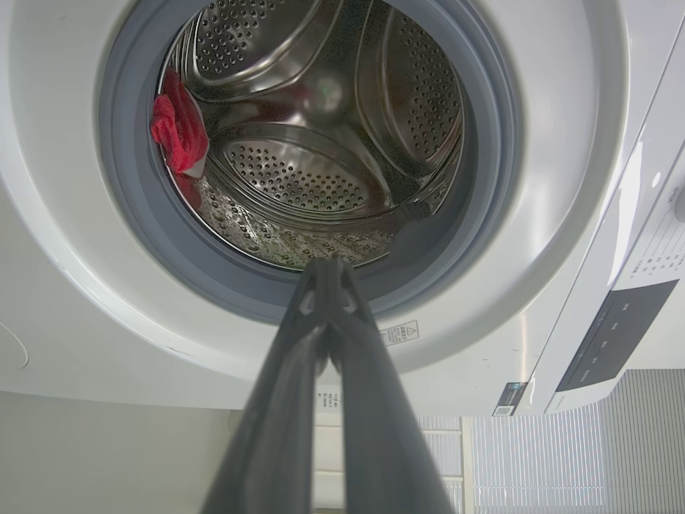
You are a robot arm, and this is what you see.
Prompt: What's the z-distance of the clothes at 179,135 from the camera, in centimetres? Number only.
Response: 36.7

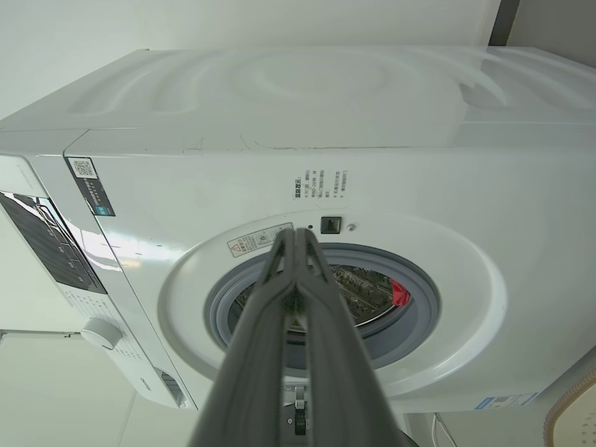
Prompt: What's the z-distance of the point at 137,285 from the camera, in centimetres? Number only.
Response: 37.2

